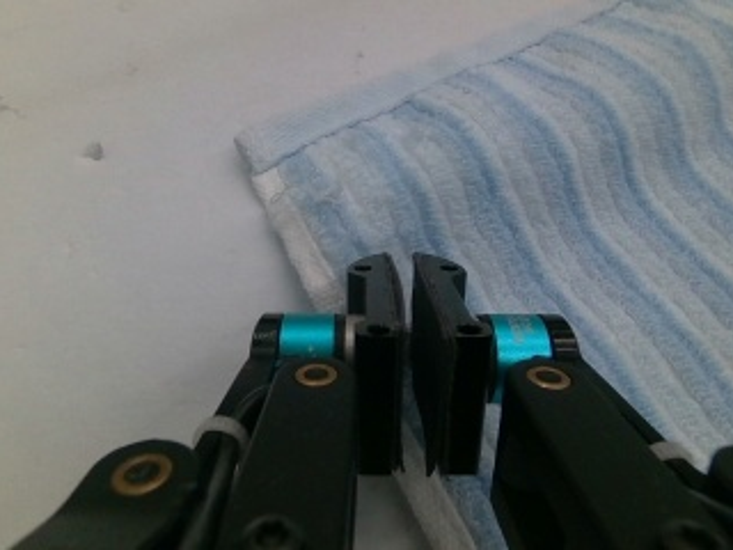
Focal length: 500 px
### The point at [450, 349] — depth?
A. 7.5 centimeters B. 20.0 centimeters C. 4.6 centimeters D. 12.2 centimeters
A

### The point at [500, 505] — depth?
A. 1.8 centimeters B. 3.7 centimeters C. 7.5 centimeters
C

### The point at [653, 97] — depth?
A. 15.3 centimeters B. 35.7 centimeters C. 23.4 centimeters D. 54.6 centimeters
A

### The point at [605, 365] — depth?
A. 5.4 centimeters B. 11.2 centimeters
B

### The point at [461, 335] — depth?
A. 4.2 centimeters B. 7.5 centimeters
B

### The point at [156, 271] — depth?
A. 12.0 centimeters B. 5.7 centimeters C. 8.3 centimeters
A

